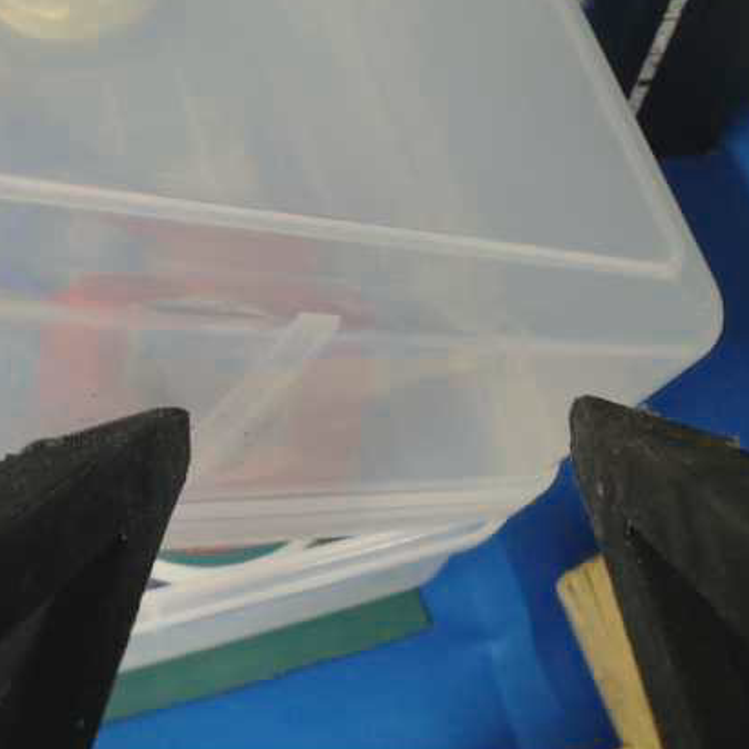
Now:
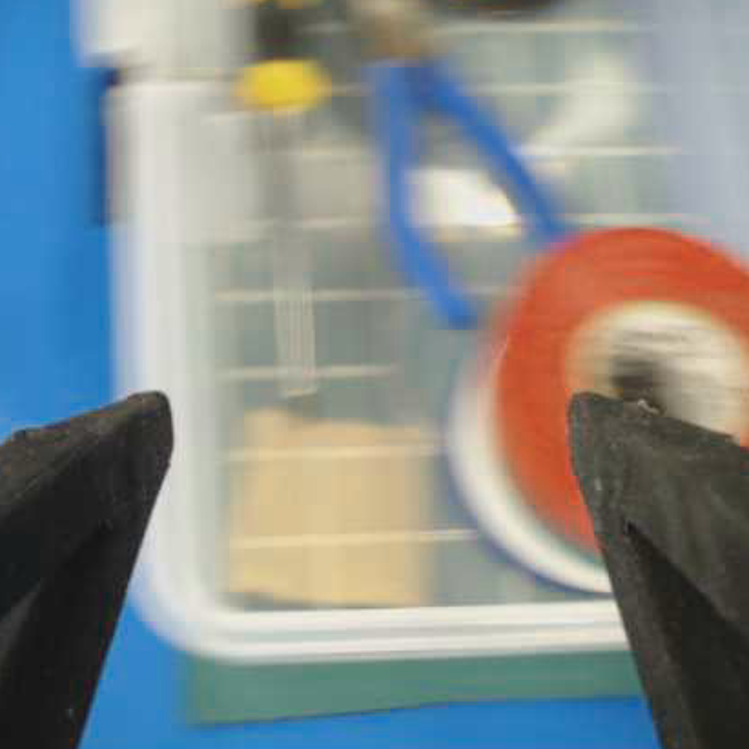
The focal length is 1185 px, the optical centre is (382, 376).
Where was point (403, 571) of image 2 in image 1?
hidden
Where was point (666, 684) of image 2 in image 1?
on the gripper
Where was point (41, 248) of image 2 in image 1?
out of view
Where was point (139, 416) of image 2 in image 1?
on the gripper
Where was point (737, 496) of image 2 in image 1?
on the gripper
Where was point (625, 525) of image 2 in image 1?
on the gripper
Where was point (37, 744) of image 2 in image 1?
on the gripper
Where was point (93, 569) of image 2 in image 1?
on the gripper
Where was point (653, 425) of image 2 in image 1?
on the gripper
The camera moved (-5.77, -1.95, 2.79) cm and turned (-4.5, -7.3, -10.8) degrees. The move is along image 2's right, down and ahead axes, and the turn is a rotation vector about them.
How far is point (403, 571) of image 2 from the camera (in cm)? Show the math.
In image 1: hidden, so can't triangulate
Estimated depth: about 31.7 cm
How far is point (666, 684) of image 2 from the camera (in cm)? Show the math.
In image 1: it moves with the camera, so can't triangulate
Estimated depth: about 12.3 cm
